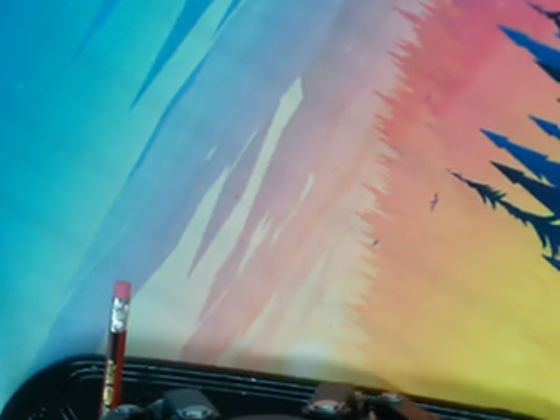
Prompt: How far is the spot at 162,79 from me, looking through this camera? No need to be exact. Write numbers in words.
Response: Three hundred fifty-five millimetres.

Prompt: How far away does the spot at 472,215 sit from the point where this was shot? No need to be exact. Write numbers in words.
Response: Three hundred sixty-five millimetres.

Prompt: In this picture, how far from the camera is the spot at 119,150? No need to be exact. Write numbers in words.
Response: Three hundred fifty-nine millimetres.

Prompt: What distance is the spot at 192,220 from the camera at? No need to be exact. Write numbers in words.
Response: Three hundred sixty-four millimetres.

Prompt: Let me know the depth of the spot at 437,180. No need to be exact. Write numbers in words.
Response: Three hundred sixty-two millimetres.

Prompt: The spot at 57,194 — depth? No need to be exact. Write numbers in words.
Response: Three hundred sixty-two millimetres.

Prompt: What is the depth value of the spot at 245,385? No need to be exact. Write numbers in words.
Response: Three hundred sixty-five millimetres.

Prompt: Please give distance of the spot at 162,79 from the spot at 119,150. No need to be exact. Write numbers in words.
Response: Forty millimetres.

